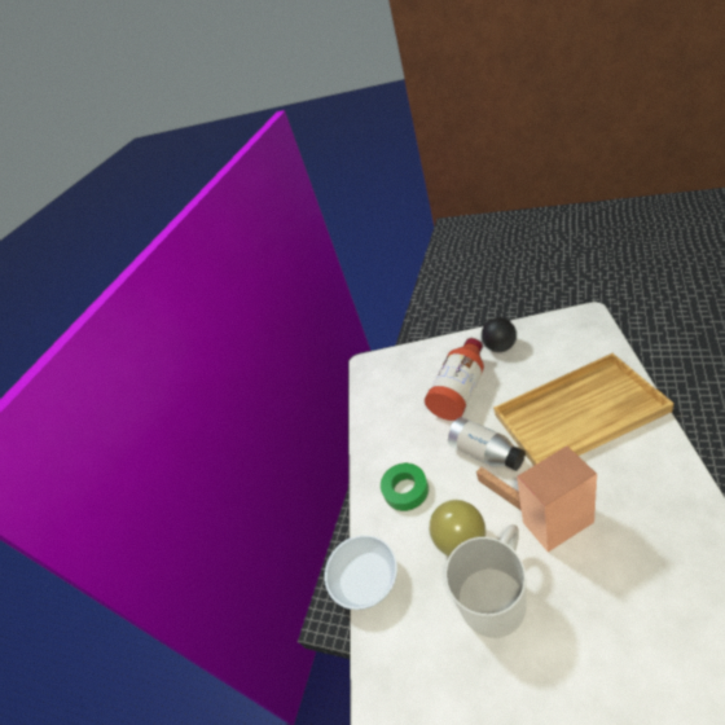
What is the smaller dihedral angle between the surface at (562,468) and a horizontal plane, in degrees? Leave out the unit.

0

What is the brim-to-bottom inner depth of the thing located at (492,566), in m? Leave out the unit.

0.068

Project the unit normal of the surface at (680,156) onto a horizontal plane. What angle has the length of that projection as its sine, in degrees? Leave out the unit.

90

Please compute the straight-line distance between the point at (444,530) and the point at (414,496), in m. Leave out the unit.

0.093

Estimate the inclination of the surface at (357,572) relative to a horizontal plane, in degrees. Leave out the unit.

0

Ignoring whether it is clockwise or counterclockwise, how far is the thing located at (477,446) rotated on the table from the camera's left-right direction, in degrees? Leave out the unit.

41

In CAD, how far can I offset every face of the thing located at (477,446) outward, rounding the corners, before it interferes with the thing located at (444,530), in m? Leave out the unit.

0.072

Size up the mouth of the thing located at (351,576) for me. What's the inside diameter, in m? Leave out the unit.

0.084

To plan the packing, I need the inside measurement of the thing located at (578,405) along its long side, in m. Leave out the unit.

0.187

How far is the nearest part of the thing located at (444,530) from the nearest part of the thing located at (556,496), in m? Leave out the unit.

0.044

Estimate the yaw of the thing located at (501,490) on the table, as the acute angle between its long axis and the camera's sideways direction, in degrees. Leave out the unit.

49

